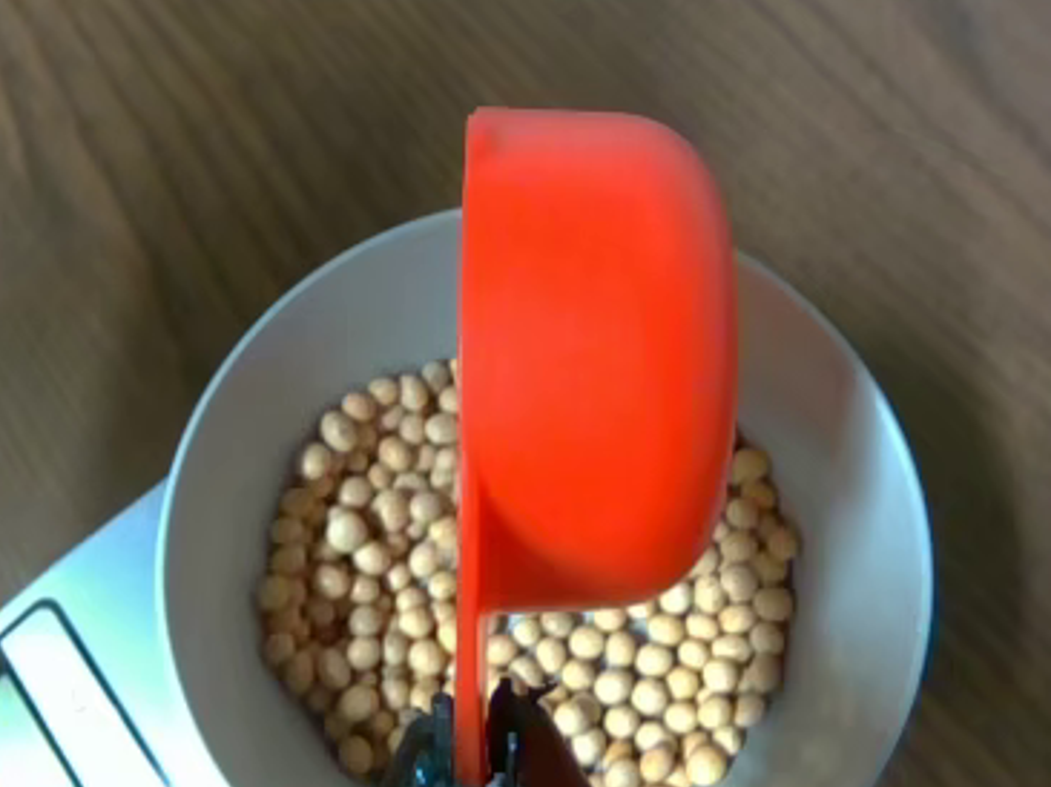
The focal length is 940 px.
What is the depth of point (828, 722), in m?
0.149
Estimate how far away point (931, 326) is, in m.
0.236
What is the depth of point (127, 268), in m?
0.269
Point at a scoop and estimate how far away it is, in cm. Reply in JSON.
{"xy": [598, 277], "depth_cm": 9.4}
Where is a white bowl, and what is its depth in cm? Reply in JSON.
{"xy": [363, 323], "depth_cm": 17.5}
